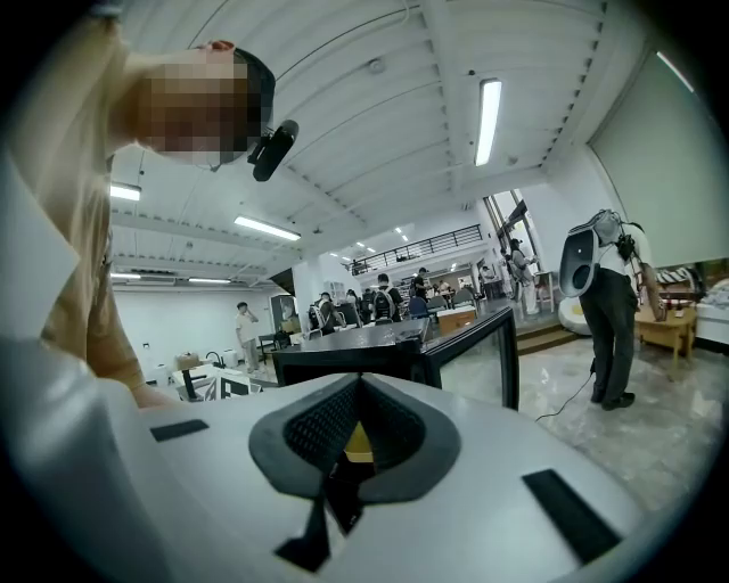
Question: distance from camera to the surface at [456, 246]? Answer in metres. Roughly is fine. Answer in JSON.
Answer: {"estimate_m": 4.1}

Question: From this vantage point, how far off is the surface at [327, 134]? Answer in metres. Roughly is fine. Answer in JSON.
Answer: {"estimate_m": 1.4}

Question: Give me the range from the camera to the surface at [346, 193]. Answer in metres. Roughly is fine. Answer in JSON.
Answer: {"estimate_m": 2.4}

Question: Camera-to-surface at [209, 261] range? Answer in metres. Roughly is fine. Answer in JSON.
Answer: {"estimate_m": 3.3}

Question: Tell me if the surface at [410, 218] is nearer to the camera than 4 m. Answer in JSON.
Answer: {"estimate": true}

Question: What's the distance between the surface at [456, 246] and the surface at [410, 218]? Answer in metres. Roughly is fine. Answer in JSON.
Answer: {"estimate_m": 1.9}

